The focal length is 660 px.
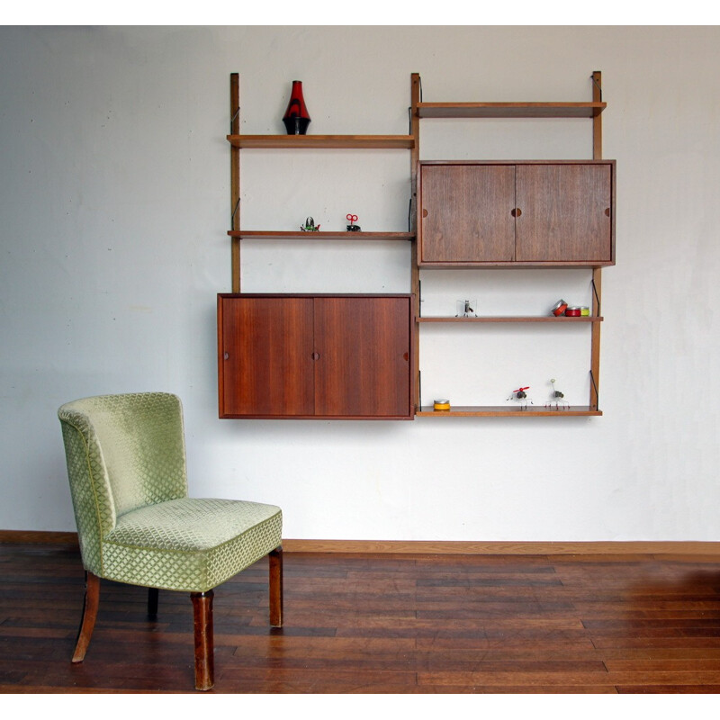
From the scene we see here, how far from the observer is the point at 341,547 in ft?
11.1

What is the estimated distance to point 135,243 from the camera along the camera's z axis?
11.2ft

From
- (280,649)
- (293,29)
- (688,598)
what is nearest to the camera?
(280,649)

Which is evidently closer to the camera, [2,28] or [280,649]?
[280,649]

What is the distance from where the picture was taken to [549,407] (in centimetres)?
333

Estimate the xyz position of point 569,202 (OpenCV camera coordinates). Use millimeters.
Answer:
(957, -719, 3039)

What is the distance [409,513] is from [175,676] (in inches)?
59.8

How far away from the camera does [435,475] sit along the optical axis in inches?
133

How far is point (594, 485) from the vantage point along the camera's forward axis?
338cm

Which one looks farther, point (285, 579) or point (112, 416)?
point (285, 579)

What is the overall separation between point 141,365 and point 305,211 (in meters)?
1.16

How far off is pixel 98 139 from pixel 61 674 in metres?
2.51

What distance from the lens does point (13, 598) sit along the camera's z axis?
280 centimetres

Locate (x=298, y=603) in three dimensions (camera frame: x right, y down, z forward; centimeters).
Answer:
(-26, 101, 275)

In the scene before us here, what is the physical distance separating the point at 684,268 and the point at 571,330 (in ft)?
2.08

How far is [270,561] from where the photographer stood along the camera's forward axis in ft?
8.24

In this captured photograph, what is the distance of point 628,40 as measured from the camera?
327cm

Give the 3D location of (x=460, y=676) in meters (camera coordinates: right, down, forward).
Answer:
(0.33, 1.03, 2.16)

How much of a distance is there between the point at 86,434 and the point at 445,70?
2418 mm

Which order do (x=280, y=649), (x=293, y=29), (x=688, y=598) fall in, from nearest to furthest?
(x=280, y=649) < (x=688, y=598) < (x=293, y=29)

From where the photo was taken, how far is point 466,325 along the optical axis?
336 cm

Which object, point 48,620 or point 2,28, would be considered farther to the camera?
point 2,28

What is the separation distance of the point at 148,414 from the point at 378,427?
48.4 inches
